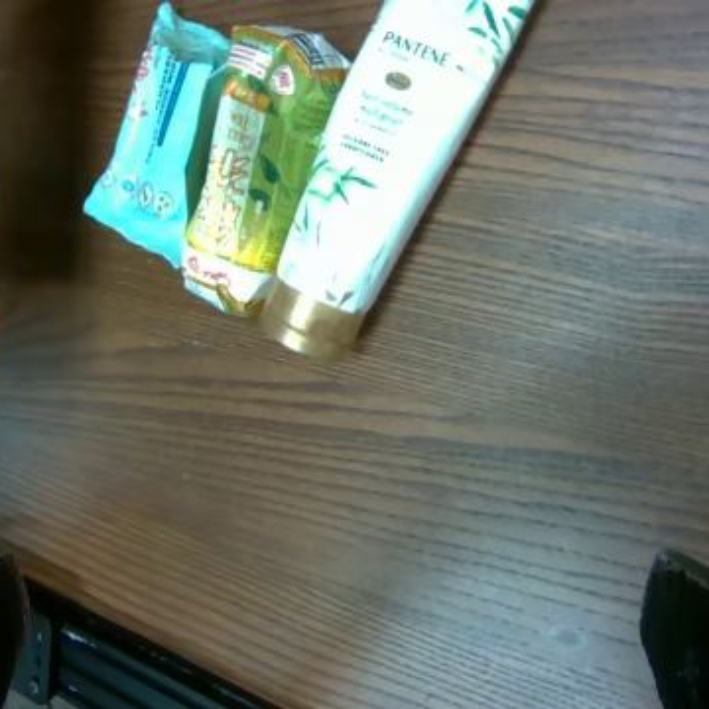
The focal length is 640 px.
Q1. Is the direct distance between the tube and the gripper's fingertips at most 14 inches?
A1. yes

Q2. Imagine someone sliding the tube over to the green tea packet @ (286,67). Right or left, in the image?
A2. left

